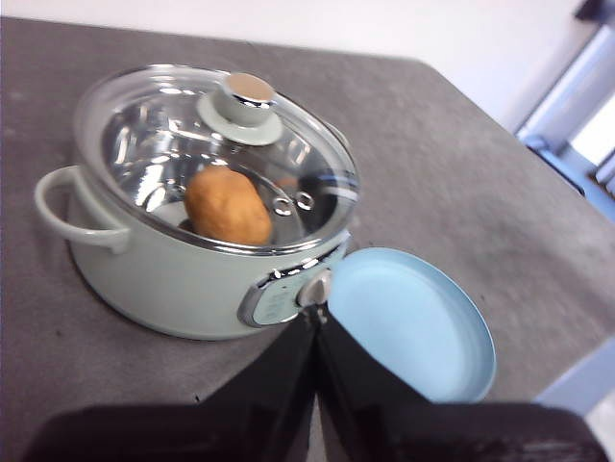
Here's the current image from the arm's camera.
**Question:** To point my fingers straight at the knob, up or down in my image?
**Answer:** Up

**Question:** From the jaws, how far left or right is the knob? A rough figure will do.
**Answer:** Left: 5cm

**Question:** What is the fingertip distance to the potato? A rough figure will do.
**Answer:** Approx. 25cm

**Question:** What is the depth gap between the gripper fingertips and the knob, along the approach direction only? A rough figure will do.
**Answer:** Approx. 23cm

